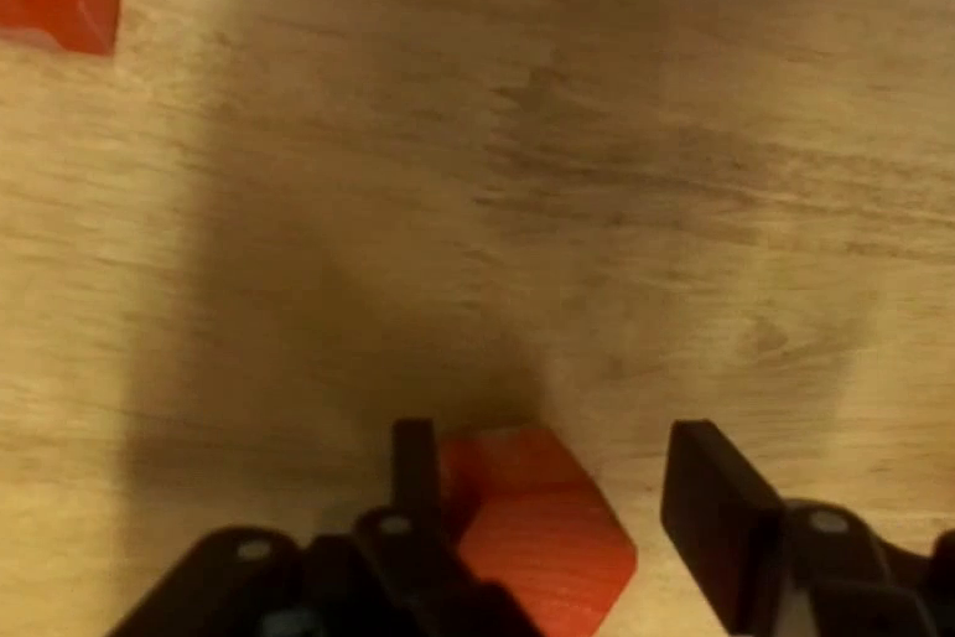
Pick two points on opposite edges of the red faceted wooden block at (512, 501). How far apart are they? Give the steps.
Physical size ≈ 4.4 cm
Edge pixels: (455, 434), (607, 613)
Size in pixels = √((607 - 455)² + (613 - 434)²) = 235 px
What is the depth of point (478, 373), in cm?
17.8
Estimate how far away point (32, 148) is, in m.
0.152
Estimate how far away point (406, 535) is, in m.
0.121
